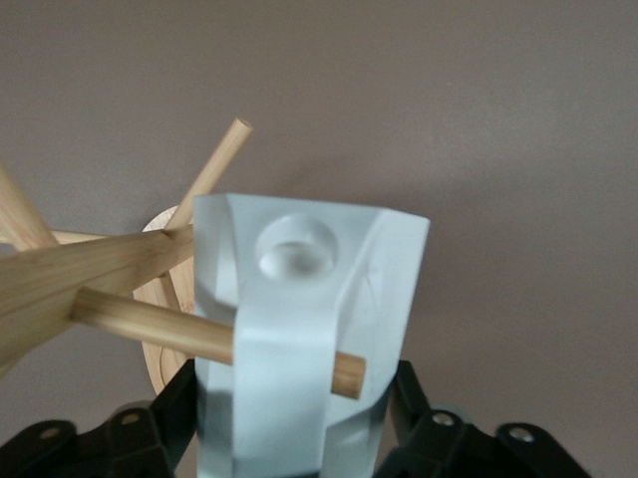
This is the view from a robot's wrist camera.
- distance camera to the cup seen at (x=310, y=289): 11 centimetres
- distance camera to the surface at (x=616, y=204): 41 centimetres
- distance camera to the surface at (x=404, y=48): 37 centimetres
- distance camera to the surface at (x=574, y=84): 39 centimetres
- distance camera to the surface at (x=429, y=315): 39 centimetres
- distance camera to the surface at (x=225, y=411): 13 centimetres
